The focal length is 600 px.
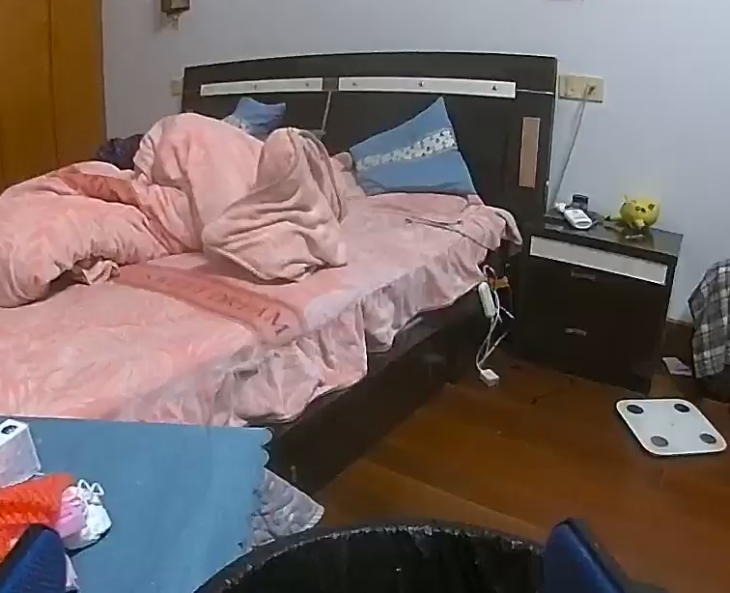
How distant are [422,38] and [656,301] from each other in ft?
4.484

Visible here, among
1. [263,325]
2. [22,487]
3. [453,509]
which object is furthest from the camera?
[453,509]

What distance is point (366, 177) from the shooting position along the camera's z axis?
2.147 meters

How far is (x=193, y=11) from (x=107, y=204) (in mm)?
2041

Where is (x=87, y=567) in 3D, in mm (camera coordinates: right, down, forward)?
(-224, 218, 408)

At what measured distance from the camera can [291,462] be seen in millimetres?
1151

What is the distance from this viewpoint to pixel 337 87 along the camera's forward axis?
2.473 meters

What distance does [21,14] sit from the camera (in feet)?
9.222

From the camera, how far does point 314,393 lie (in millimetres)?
1173

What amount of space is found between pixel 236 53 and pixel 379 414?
7.061 ft

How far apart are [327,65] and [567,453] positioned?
1.886 meters

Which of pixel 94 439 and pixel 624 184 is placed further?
pixel 624 184

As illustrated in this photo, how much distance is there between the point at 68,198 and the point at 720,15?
6.888ft

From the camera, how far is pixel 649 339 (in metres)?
1.702

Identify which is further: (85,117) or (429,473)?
(85,117)

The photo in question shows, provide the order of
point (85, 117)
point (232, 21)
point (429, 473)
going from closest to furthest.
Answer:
point (429, 473) < point (232, 21) < point (85, 117)

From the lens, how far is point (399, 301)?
147.2 cm

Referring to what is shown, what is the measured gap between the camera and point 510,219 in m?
2.050

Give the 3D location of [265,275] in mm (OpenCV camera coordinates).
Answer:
(-211, -45, 1248)

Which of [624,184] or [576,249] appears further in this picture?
[624,184]

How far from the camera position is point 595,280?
176.0cm

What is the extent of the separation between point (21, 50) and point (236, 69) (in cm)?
141.5

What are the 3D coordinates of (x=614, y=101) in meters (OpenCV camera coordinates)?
(0.903, -0.710, 1.926)
